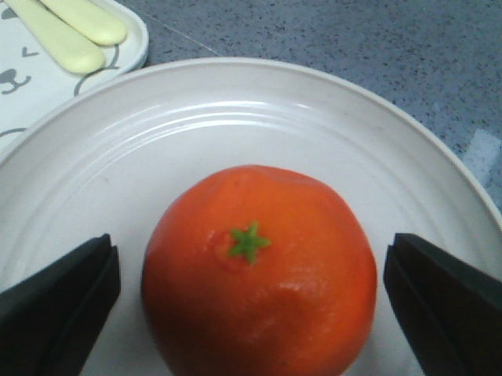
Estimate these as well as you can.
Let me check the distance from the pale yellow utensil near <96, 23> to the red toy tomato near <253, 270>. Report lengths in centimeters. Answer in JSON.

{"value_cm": 18.1}

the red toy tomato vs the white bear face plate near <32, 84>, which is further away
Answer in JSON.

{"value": "white bear face plate"}

